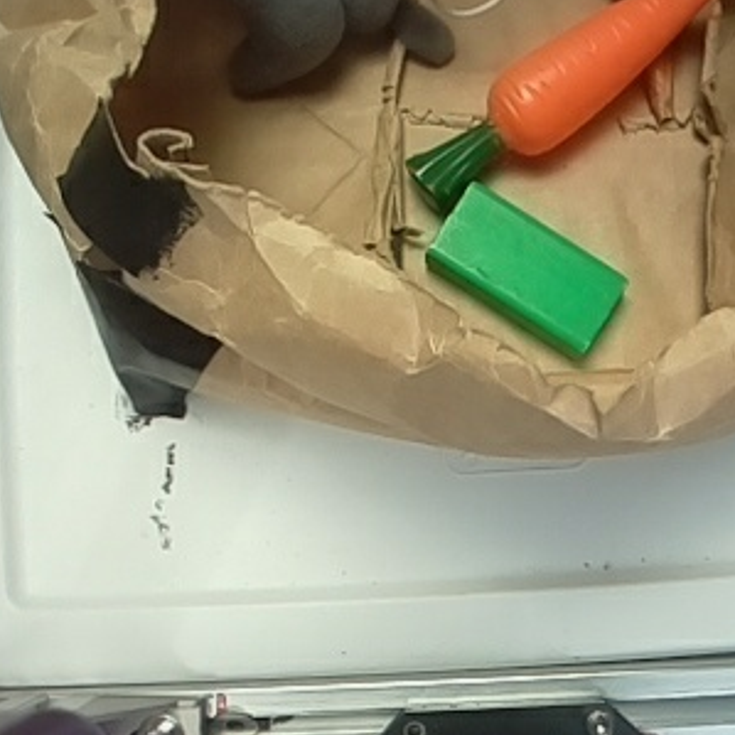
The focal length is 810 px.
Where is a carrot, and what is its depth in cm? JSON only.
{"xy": [569, 79], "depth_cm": 26.0}
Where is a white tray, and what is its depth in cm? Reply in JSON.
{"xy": [229, 542], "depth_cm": 28.7}
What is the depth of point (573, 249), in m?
0.267
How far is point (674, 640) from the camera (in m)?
0.278
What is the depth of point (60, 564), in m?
0.290
